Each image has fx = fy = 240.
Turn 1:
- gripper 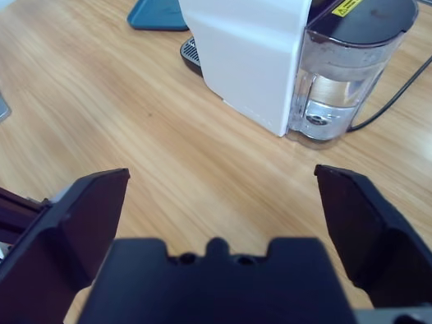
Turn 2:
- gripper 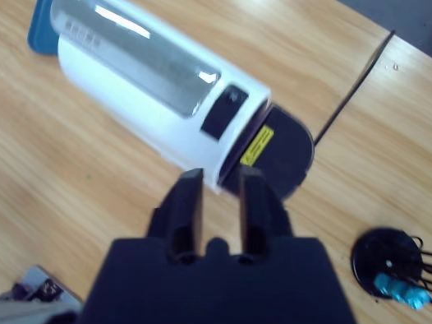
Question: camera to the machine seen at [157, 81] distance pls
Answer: Approximately 217 millimeters

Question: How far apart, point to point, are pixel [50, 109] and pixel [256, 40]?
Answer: Approximately 397 millimeters

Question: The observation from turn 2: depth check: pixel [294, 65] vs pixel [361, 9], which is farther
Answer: Pixel [361, 9]

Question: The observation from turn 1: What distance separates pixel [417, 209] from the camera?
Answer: Approximately 290 millimeters

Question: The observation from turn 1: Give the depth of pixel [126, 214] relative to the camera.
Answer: Approximately 348 millimeters

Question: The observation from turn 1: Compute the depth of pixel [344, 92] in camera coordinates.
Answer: Approximately 259 millimeters

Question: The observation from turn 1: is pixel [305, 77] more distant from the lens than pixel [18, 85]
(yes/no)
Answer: No

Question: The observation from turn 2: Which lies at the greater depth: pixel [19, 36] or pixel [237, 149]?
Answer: Pixel [19, 36]

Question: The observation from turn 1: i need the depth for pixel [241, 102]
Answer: Approximately 385 millimeters

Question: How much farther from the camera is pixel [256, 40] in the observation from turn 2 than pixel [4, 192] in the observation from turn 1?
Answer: 194 millimeters

